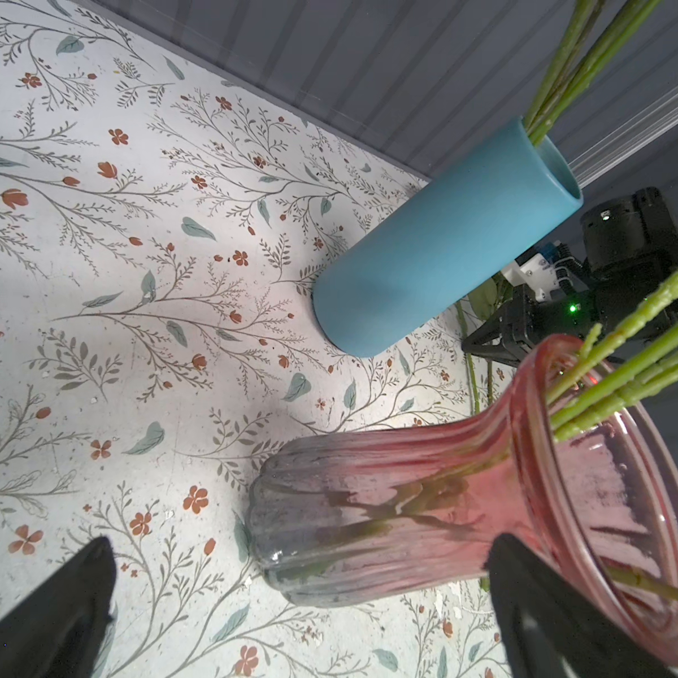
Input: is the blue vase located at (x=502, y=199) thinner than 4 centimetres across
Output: No.
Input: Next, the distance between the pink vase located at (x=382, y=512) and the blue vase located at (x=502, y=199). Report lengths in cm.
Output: Around 19.4 centimetres.
